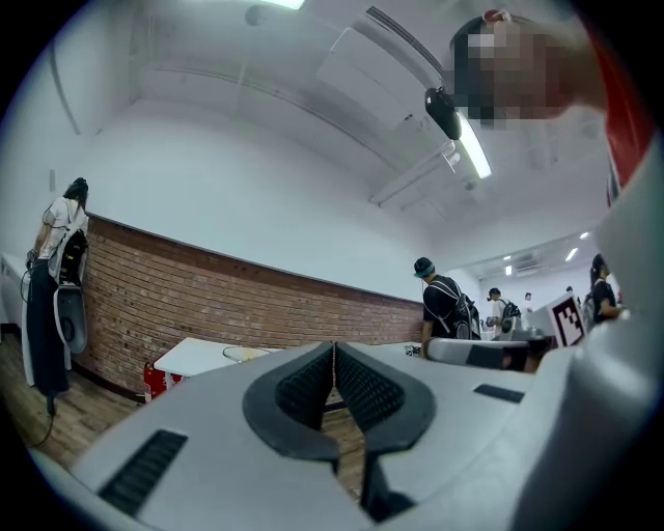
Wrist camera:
Query: Tell me the distance between the table at pixel (196, 357) and pixel (341, 142). Answer in feet. Tell me briefly.
Result: Just about 9 ft.
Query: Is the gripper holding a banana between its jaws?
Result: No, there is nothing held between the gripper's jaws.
Query: camera to the table at pixel (196, 357) distance pls
Answer in feet. Answer in a sentence.
Result: I'd say 2 ft.
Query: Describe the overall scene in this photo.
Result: This is a fisheye view of a bright indoor room with white upper walls, a brick-patterned lower wall and a wooden-looking floor. Black gripper fingers are in the foreground, and several people stand around the room, some wearing backpack-like gear. A person in red with a blurred face leans in at the upper right.
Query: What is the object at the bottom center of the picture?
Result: It is a gripper with two black, textured fingers.
Query: Give an estimate of the distance between pixel (400, 285) and pixel (261, 256). Answer in feet. Tell me briefly.
Result: 6 ft or so.
Query: If you measured straight from pixel (472, 263) to pixel (412, 169) with a ruler, what would you get? Answer in feet. Tell me briefly.
Result: Close to 7 ft.
